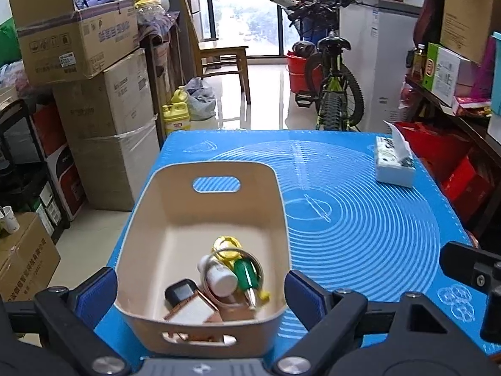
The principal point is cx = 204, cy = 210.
Operator: Output the position of the white bottle relative to the camera: x, y, z in cm, axes x right, y down, z forward.
Robot: (2.4, 10.5, 39.8)
